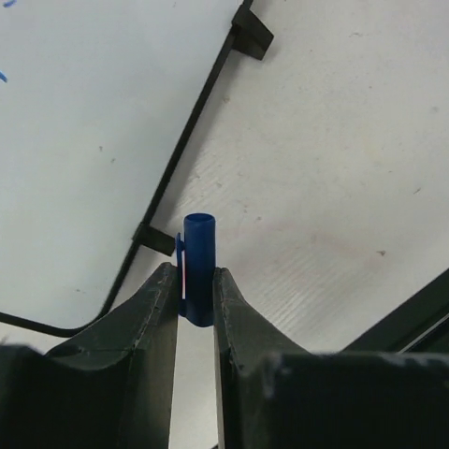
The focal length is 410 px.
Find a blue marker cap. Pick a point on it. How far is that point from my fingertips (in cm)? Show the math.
Where the fingertips would meet: at (195, 275), depth ≈ 14.9 cm
Blue marker cap: at (198, 245), depth ≈ 13.8 cm
Forward = object depth − fingertip depth = 13.8 − 14.9 = -1.1 cm
Right of the fingertips ≈ 0.2 cm
Down from the fingertips ≈ -1.1 cm
Straight-line distance = √(forward² + right² + down²) = √((-1.1)² + 0.2² + (-1.1)²) = 1.6 cm
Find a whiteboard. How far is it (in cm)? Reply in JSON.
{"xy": [3, 108], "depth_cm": 21.7}
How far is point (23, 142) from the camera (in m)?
0.23
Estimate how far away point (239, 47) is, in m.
0.28
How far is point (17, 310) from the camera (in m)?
0.24
